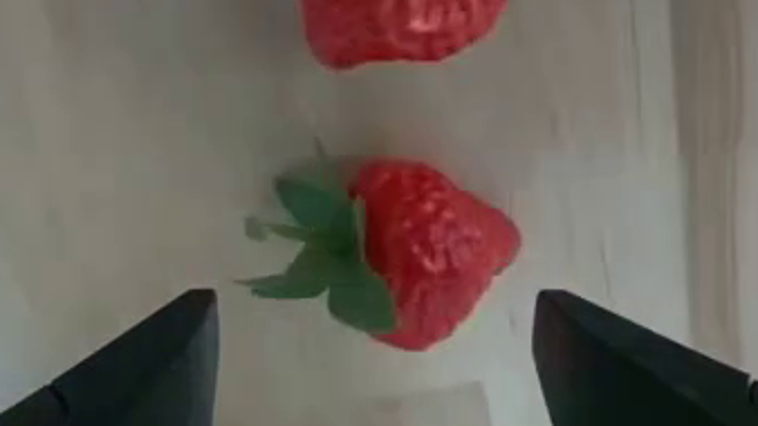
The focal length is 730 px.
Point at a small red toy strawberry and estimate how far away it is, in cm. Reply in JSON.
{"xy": [407, 247], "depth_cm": 12.1}
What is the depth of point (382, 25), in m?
0.10
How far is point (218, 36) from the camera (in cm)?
13.2
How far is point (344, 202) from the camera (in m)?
0.13
